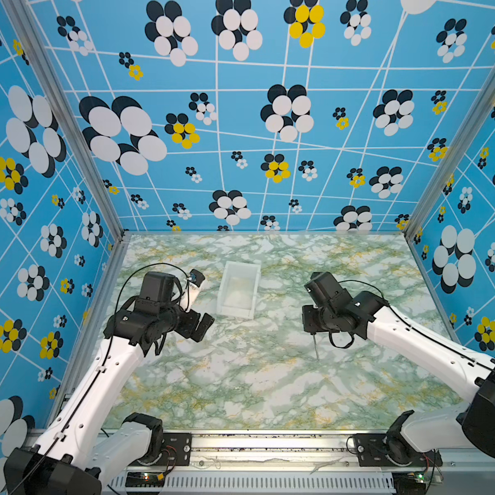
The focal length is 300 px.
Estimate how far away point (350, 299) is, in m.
0.64
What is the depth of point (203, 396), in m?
0.84
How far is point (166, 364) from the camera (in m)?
0.90
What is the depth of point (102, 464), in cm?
48.5
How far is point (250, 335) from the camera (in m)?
0.95
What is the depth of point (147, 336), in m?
0.53
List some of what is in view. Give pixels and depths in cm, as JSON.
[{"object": "white plastic bin", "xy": [241, 279], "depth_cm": 107.8}]
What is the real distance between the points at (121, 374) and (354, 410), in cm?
63.1
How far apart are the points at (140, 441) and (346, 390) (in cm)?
54.5
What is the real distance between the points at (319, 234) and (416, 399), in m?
0.65
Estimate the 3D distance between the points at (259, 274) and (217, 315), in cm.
19.3
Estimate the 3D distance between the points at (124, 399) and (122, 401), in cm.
0.8
